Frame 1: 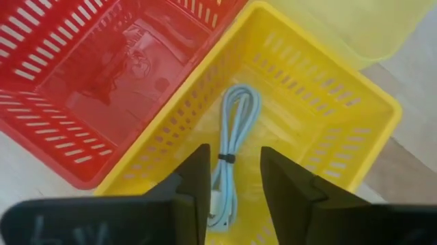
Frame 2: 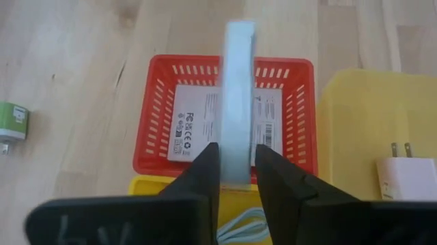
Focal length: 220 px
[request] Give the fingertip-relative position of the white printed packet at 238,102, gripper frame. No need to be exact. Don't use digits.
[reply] left: one millimetre, then up: twenty-six millimetres, then forward: eleven millimetres
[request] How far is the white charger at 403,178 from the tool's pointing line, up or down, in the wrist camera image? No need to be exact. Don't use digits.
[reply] down: sixty-four millimetres
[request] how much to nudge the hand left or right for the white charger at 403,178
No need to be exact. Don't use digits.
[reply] right: one hundred fifty-nine millimetres
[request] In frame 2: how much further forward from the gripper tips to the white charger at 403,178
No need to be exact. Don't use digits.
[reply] seventy-five millimetres
